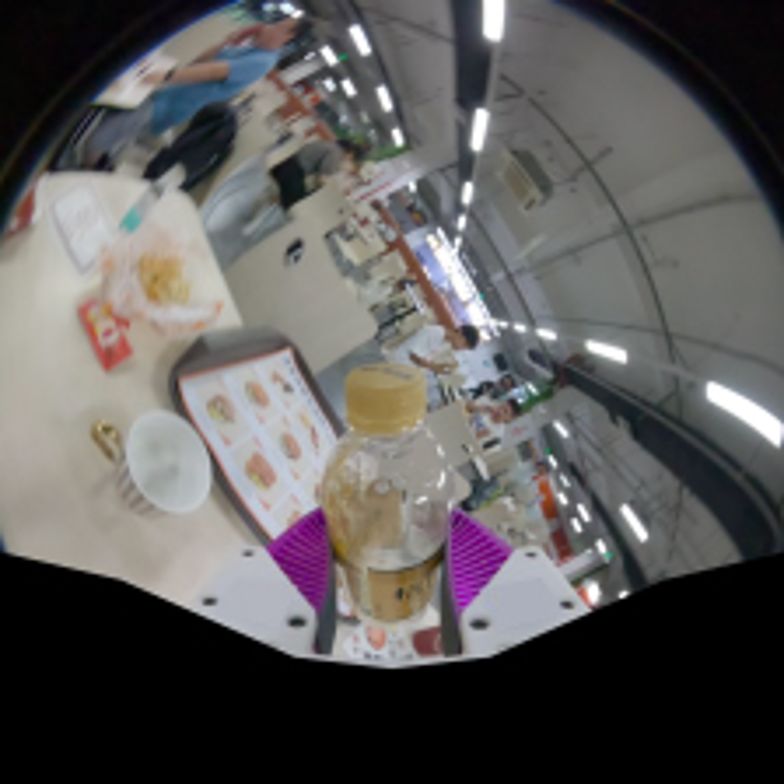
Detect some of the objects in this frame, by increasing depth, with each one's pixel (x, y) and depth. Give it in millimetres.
- white cup: [162, 467], 188 mm
- white paper sheet: [292, 432], 423 mm

